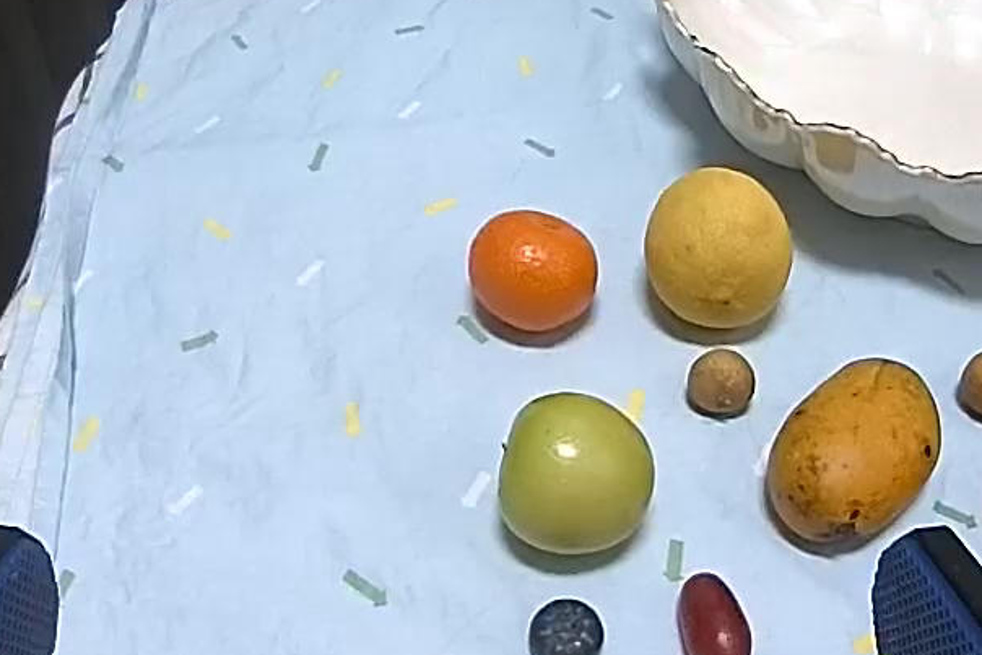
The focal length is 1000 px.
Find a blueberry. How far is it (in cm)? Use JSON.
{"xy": [561, 631], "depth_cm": 26.6}
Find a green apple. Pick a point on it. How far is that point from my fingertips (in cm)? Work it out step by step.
Where the fingertips would meet: at (460, 509), depth ≈ 13.1 cm
Green apple: at (579, 468), depth ≈ 27.3 cm
Ahead = object depth - fingertip depth = 27.3 - 13.1 = 14.2 cm
Right of the fingertips ≈ 3.3 cm
Down from the fingertips ≈ 2.6 cm
Straight-line distance = √(ahead² + right² + down²) = √(14.2² + 3.3² + 2.6²) = 14.8 cm
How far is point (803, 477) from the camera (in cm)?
28.0
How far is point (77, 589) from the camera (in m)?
0.29
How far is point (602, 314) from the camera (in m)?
0.37
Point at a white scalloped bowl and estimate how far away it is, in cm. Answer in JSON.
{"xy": [968, 73], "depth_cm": 46.4}
